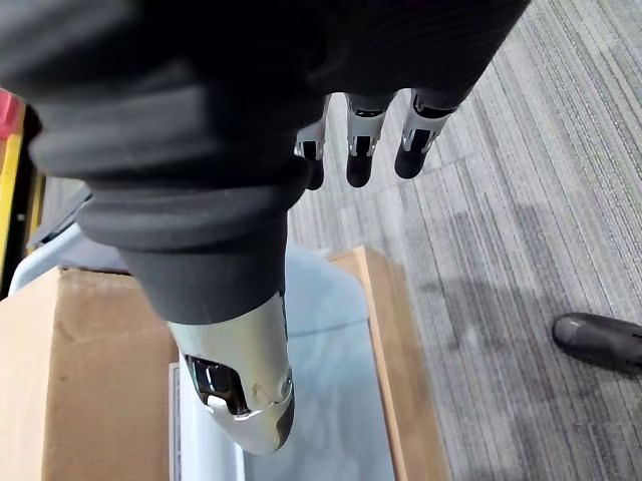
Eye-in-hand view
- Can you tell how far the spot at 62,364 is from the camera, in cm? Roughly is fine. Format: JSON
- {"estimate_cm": 12}
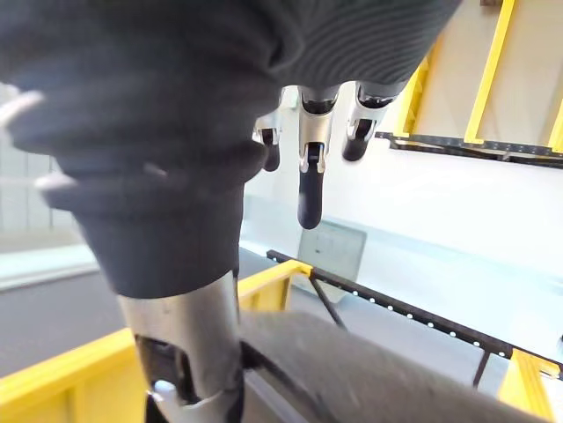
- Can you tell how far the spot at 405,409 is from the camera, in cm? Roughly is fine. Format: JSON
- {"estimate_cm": 6}
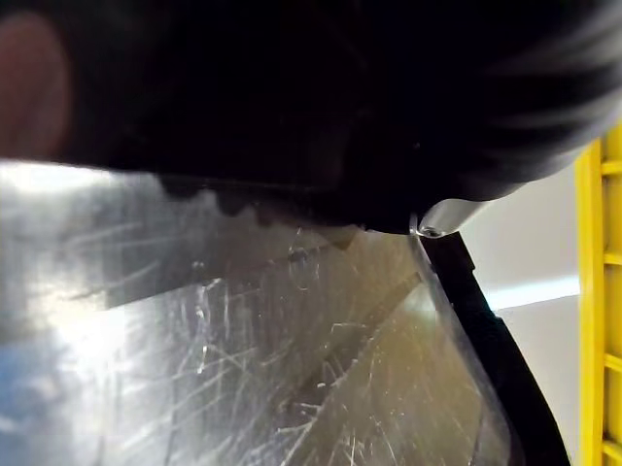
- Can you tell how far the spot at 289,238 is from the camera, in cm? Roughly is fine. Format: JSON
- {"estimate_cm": 8}
